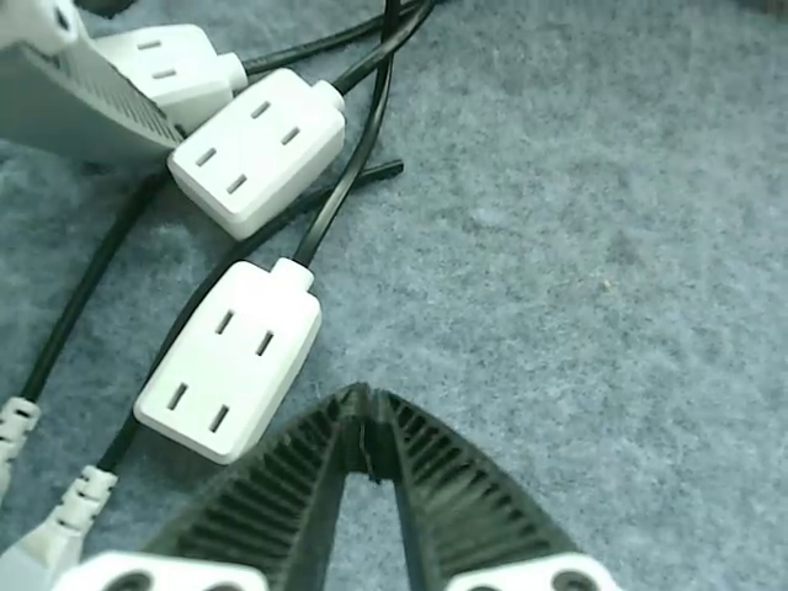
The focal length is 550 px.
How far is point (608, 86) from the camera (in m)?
0.21
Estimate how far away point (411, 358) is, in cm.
16.9
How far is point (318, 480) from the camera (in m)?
0.10
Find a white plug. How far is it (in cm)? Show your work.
Pixel: (253, 159)
Edges: (198, 205), (335, 90)
Size in pixels = √((335 - 198)² + (205 - 90)²) = 179 px
Physical size ≈ 5.7 cm
Distance = focal length × physical size / size in pixels = 550 × 5.7 / 179 = 17.5 cm
